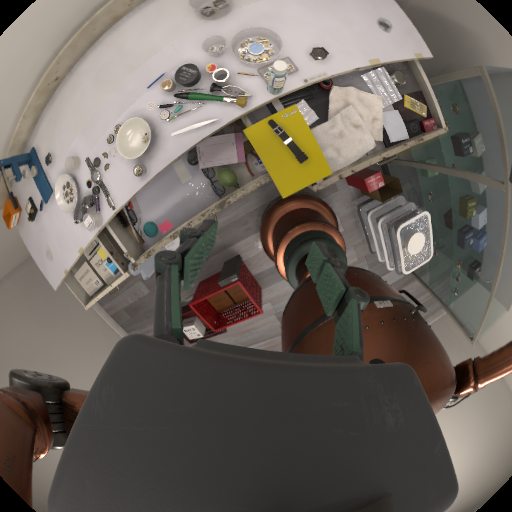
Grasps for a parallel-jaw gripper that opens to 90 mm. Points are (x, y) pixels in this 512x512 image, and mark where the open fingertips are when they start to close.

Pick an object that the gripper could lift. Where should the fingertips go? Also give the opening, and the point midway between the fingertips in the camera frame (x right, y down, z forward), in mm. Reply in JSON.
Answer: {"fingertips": [[314, 44], [323, 63]], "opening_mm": 62, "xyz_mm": [151, -483, 296]}

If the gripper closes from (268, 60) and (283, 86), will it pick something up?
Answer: Yes

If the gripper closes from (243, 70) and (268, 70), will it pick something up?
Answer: No

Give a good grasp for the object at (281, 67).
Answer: [[266, 69], [290, 74]]

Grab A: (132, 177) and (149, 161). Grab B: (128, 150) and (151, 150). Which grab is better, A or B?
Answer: A

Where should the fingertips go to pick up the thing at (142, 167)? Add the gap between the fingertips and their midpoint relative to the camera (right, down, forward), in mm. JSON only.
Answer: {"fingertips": [[137, 178], [146, 162]], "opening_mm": 51, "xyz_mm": [-295, -220, 437]}

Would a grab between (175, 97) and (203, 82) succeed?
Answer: No

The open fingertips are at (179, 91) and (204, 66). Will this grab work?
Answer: Yes

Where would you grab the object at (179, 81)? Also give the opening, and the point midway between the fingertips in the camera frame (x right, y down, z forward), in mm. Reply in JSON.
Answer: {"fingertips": [[176, 87], [202, 67]], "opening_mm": 79, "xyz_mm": [-156, -421, 329]}

